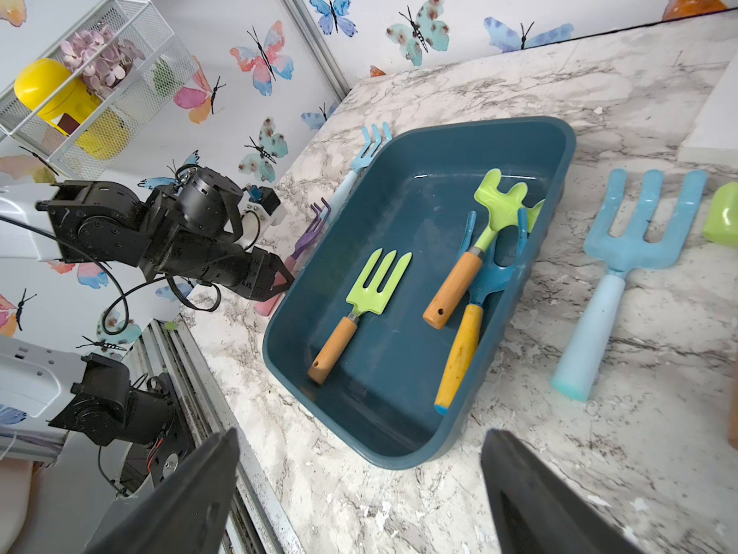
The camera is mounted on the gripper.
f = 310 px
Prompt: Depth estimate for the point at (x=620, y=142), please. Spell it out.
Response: thirty-five centimetres

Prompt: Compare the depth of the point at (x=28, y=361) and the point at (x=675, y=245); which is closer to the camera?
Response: the point at (x=675, y=245)

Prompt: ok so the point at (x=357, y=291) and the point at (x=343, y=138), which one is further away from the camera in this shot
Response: the point at (x=343, y=138)

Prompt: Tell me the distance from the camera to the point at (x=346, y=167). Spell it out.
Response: sixty-one centimetres

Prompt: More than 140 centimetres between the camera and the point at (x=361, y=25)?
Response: nope

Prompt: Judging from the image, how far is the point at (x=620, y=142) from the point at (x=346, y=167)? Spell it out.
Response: forty-two centimetres

